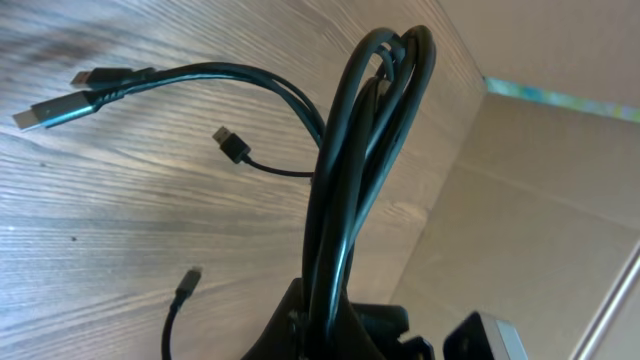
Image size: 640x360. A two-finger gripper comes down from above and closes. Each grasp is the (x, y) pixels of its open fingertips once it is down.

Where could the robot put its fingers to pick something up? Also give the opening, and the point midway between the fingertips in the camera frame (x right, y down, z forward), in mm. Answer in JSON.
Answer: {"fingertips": [[228, 168], [251, 137]], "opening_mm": 47, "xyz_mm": [-99, -33, 394]}

